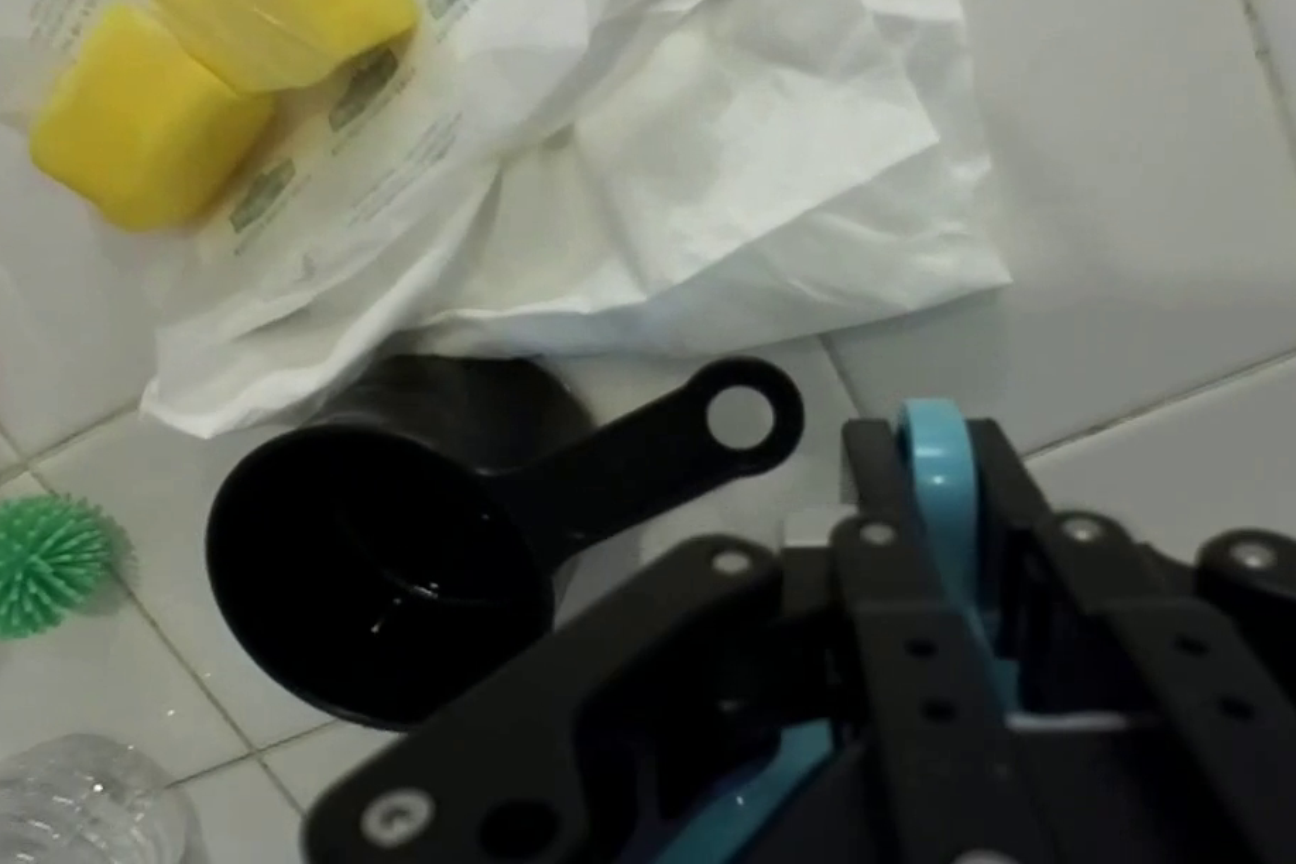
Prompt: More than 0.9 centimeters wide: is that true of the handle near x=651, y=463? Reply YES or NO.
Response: YES

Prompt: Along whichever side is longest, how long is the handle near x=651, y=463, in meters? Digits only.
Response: 0.064

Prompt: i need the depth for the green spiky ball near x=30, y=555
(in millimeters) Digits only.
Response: 279

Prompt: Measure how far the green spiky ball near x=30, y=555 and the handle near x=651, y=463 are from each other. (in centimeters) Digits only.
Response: 19.2

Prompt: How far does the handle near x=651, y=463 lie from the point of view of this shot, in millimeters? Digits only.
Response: 204

